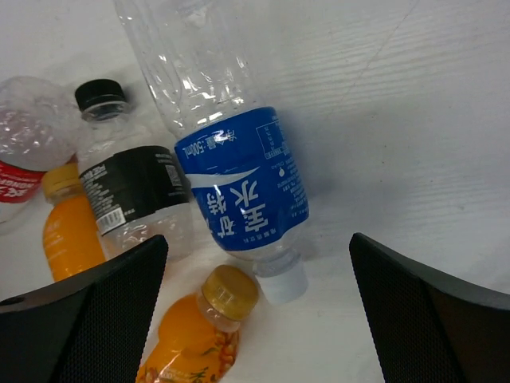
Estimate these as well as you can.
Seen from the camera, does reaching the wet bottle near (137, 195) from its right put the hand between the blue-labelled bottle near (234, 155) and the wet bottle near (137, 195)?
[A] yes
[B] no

A

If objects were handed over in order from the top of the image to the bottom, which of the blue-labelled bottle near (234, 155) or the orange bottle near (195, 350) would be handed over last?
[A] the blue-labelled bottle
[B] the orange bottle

B

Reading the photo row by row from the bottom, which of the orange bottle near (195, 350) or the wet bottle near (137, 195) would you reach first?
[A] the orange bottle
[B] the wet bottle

A

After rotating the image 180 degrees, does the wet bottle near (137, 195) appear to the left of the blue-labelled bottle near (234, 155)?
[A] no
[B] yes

A

